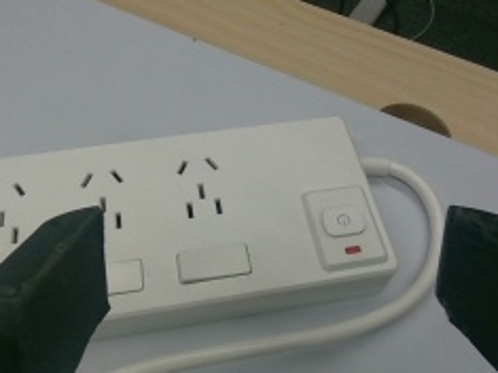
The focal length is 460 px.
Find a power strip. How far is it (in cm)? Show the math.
Pixel: (244, 227)
Opposite edges: (111, 147), (134, 332)
Size in the image = √((134 - 111)² + (332 - 147)²) = 186 px
Physical size ≈ 8.7 cm
Depth = focal length × physical size / size in the image = 460 × 8.7 / 186 = 21.5 cm
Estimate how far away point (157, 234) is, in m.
0.198
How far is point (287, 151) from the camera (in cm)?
22.3
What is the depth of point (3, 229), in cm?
19.8
